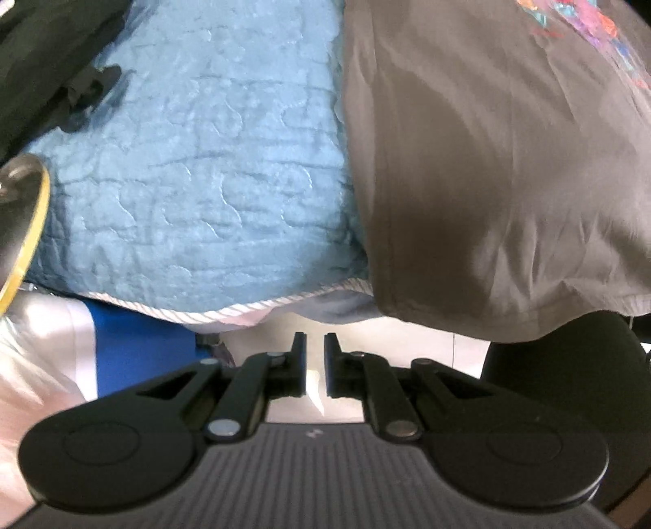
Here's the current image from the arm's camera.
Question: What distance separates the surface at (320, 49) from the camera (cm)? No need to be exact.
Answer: 18 centimeters

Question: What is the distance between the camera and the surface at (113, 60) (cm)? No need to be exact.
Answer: 16 centimeters

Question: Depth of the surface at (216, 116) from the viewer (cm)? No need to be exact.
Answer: 16 centimeters

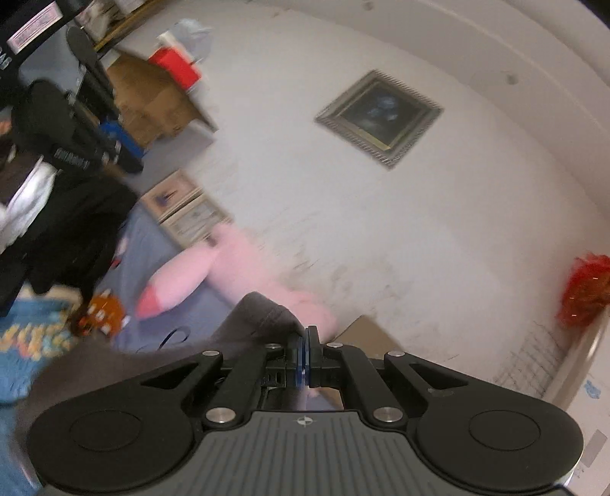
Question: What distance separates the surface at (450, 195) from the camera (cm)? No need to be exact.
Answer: 112 centimeters

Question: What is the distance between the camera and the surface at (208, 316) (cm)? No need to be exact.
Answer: 93 centimeters

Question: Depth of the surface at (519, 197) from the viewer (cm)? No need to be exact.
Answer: 107 centimeters

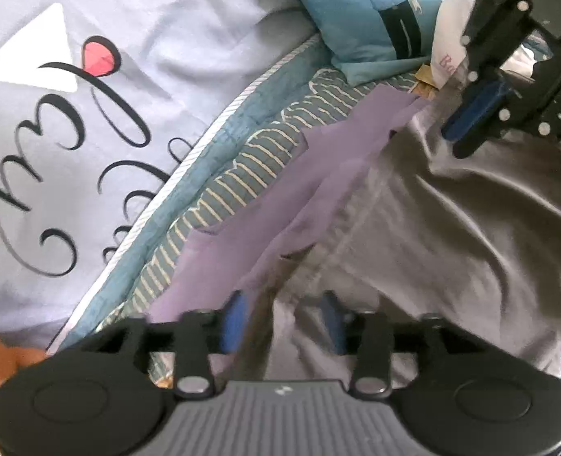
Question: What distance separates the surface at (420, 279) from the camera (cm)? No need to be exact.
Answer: 17 centimeters

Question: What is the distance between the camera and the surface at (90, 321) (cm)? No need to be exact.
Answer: 28 centimeters

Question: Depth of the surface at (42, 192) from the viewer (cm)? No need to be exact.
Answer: 26 centimeters

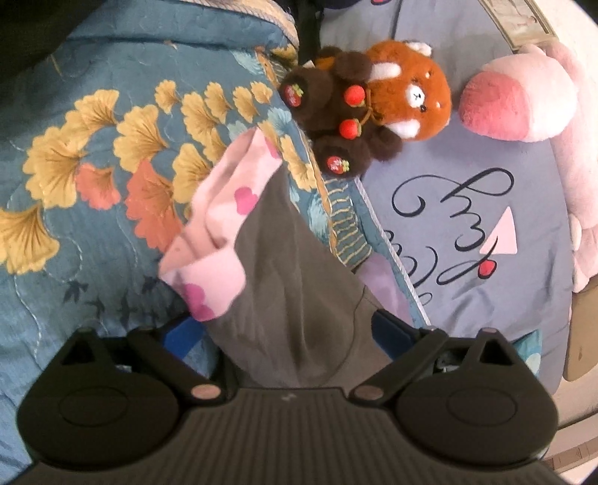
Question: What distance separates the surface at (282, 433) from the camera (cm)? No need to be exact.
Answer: 5 centimeters

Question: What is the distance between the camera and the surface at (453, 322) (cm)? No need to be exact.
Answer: 48 centimeters

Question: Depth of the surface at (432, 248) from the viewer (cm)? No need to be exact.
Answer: 44 centimeters

